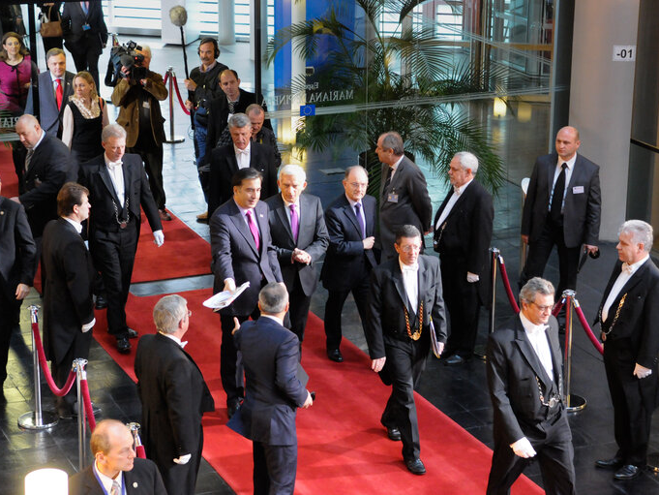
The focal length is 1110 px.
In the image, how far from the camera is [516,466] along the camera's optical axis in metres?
6.29

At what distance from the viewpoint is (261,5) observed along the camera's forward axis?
36.6 ft

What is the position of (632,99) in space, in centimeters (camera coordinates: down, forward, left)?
(-157, 1179, -322)

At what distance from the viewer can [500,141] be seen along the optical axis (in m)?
11.7

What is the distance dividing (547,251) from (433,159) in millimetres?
2242

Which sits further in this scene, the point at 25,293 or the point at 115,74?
the point at 115,74

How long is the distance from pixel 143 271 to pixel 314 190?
1945mm

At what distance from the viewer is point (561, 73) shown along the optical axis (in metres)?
12.2

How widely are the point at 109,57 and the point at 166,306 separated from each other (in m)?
6.59

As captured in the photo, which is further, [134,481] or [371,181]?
[371,181]

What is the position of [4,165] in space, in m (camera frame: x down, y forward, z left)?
(-0.76, 10.17, 3.00)

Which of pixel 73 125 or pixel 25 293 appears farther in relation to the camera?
pixel 73 125

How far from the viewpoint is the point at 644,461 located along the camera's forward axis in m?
7.27

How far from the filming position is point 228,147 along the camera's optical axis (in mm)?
9283

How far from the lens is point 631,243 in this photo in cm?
711

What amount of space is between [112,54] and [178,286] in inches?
108

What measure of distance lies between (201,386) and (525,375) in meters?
1.81

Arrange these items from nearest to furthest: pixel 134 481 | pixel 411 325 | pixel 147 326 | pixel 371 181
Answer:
pixel 134 481 → pixel 411 325 → pixel 147 326 → pixel 371 181

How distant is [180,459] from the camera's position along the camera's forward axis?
6135 millimetres

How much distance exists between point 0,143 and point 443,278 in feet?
14.1

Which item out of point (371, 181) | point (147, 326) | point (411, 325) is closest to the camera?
point (411, 325)

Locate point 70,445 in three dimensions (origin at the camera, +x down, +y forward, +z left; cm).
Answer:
(136, 763, 179)

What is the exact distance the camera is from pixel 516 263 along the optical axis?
37.6ft
